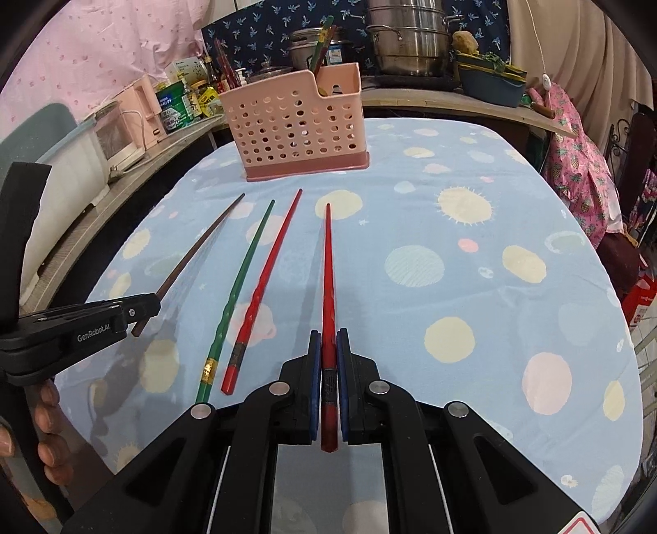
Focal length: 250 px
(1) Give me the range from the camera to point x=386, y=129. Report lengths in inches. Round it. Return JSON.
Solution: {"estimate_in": 17}
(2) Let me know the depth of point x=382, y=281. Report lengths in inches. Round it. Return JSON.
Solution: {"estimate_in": 8}
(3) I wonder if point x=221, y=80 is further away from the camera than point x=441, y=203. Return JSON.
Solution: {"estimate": true}
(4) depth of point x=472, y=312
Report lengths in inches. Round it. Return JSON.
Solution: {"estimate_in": 6}
